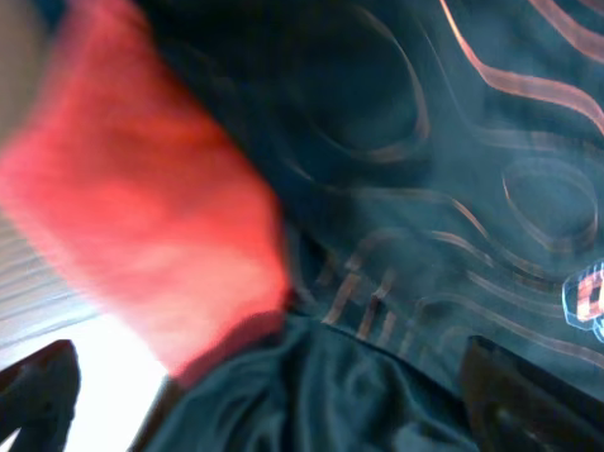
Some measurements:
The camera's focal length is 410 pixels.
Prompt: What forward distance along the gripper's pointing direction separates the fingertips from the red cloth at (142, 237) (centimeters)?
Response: Roughly 7.7 centimeters.

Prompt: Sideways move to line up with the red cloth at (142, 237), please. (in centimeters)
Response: Around 5.1 centimeters to the left.

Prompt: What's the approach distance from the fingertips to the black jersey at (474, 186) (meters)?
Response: The black jersey at (474, 186): 0.116 meters.

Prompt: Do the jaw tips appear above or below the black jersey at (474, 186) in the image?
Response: In the image, the jaw tips are below the black jersey at (474, 186).

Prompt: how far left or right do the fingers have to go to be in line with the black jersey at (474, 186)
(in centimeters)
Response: 10.0 centimeters to the right or so.

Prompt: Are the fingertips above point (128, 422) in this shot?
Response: Yes.

